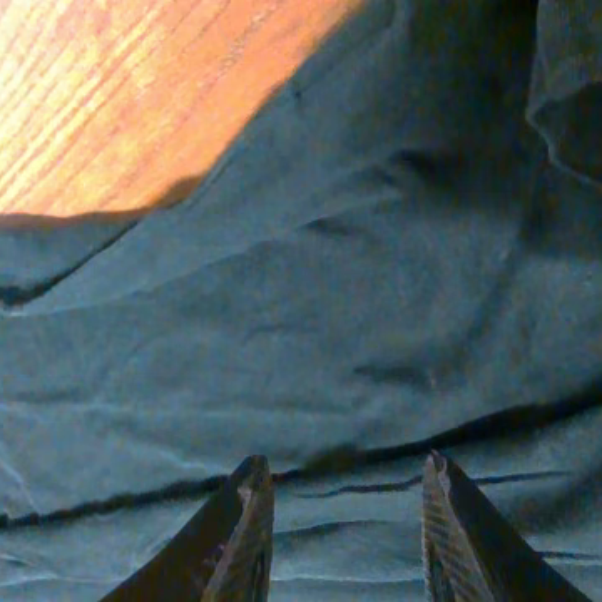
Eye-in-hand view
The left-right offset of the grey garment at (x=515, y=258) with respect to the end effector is 4.5 cm to the right.
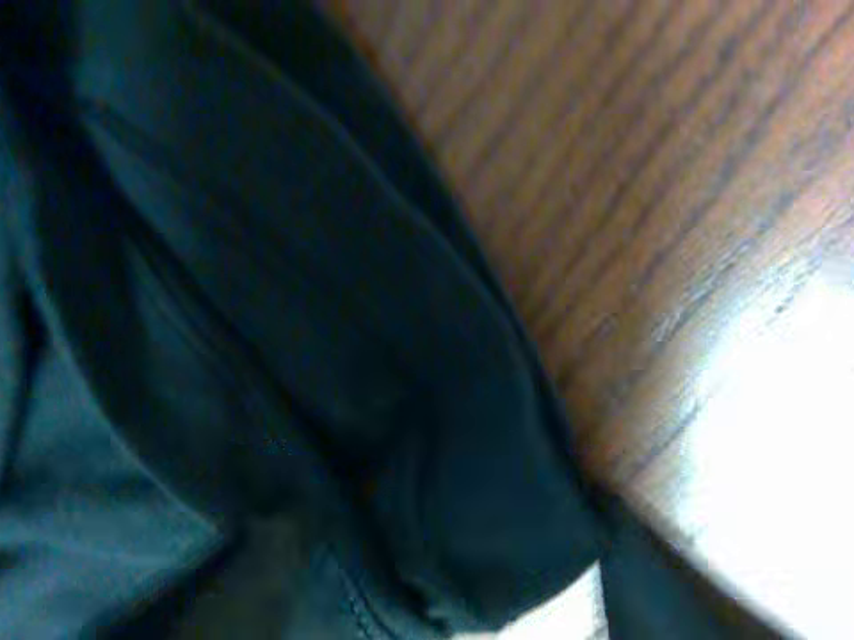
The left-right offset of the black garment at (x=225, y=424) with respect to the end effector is 3.8 cm to the left.
